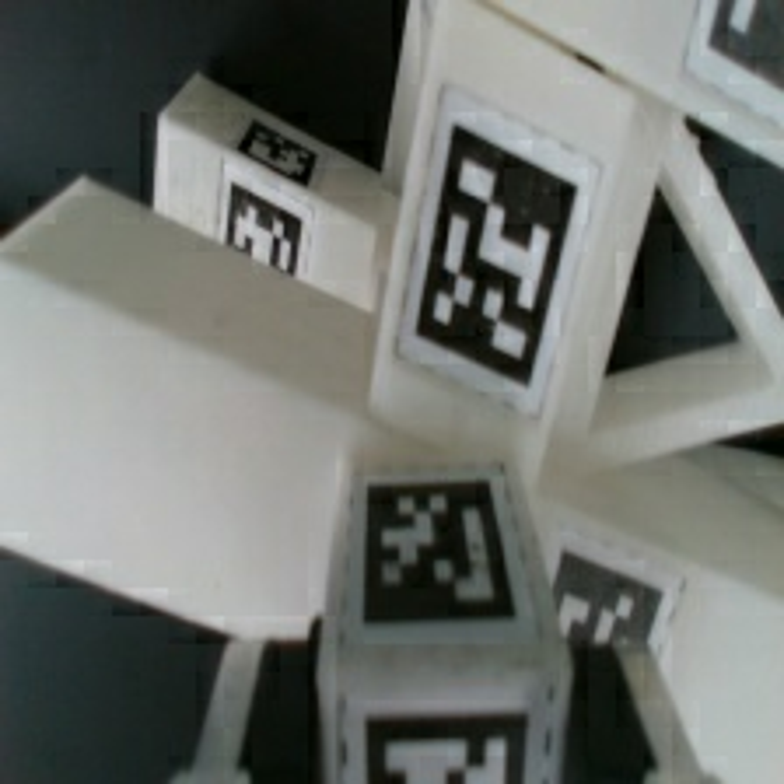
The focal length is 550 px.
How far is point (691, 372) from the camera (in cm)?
10.8
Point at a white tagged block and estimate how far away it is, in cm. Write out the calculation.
Location: (442, 656)
Opposite edges: (327, 624), (554, 624)
Size in pixels = 554 - 327 = 227 px
Physical size ~ 2.7 cm
Depth = focal length * physical size / size in pixels = 550 * 2.7 / 227 = 6.5 cm
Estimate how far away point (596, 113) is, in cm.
8.0
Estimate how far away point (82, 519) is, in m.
0.10
